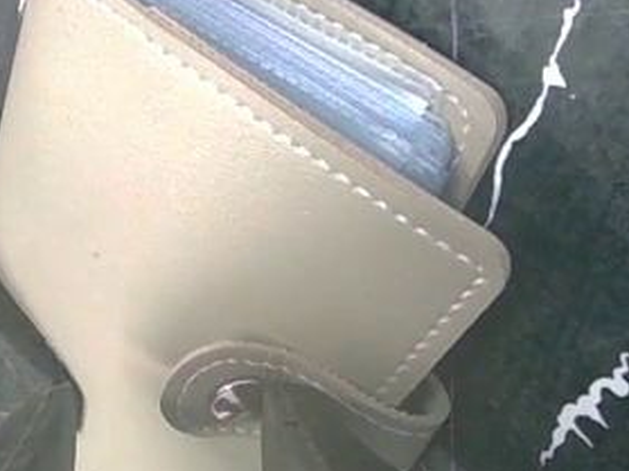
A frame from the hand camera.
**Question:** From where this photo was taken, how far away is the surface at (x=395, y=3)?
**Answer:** Somewhere near 140 mm.

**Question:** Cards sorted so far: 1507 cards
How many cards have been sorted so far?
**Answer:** 1507 cards

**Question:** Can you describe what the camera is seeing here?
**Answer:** A beige, leather-look card holder with pale stitching lies on a dark surface with white marble-like veins. Clear plastic sleeves with a bluish tint show between its covers, and a strap with a metal snap is at the front. Dark gripper parts are visible along the bottom and lower left.

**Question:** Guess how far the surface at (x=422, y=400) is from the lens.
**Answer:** The depth is 151 mm.

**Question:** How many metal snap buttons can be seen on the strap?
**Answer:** One

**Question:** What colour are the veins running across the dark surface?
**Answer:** White

